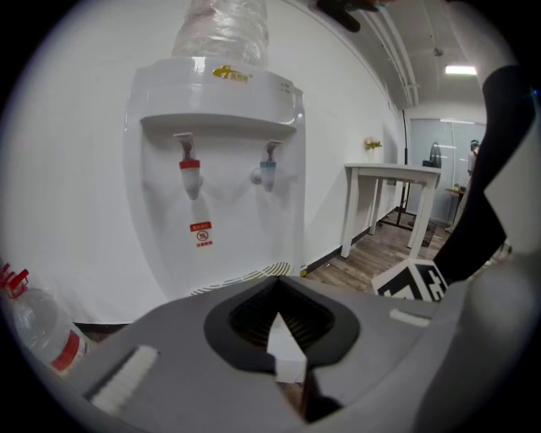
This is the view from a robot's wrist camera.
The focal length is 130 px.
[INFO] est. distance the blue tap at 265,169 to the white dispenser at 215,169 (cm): 8.1
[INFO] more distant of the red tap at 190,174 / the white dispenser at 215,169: white dispenser
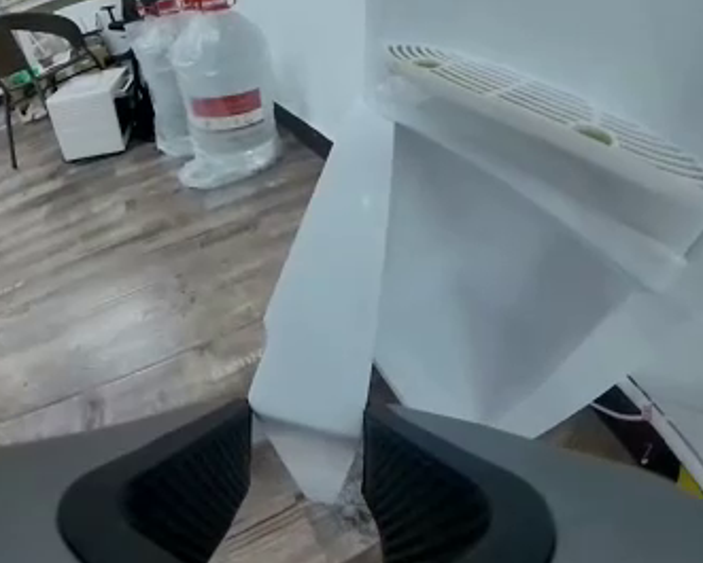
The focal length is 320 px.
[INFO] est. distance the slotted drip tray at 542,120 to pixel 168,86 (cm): 106.9
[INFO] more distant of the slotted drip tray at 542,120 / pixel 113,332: pixel 113,332
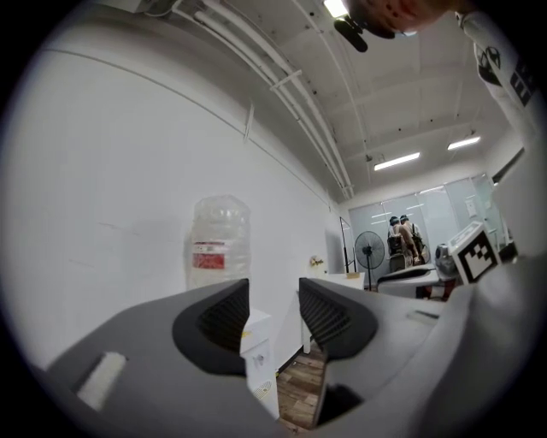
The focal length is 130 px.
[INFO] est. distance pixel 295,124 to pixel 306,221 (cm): 192.8
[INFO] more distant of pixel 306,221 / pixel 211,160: pixel 306,221
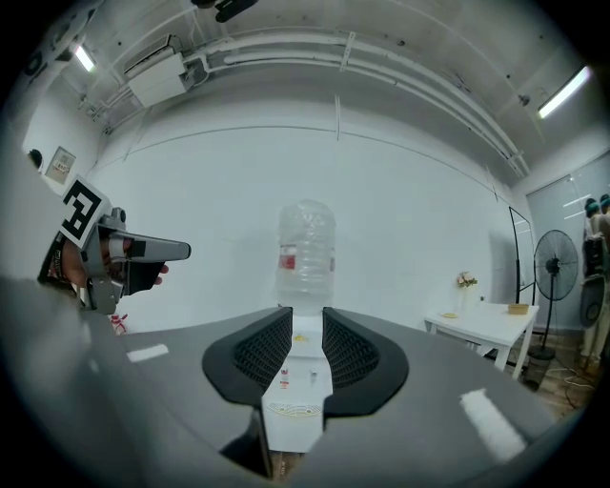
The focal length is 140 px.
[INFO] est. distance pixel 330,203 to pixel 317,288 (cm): 53.5
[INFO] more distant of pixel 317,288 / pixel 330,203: pixel 330,203
